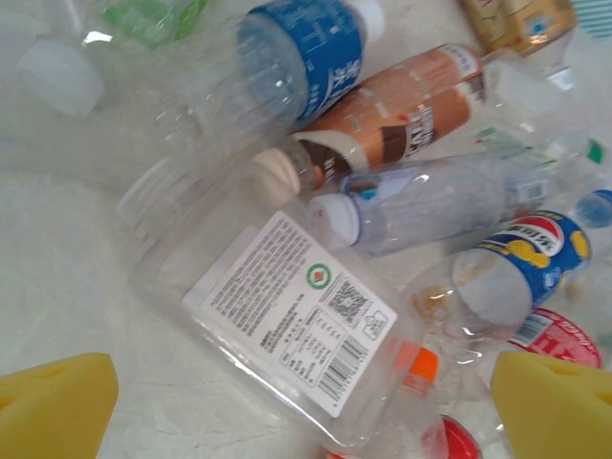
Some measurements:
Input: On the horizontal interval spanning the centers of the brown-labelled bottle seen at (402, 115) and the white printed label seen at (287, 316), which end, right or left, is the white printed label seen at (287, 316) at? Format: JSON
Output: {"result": "left"}
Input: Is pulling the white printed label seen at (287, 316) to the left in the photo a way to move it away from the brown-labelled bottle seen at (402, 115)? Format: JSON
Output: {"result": "yes"}
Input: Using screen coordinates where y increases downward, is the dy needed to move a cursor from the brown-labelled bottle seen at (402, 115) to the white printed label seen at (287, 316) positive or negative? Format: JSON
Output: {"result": "positive"}
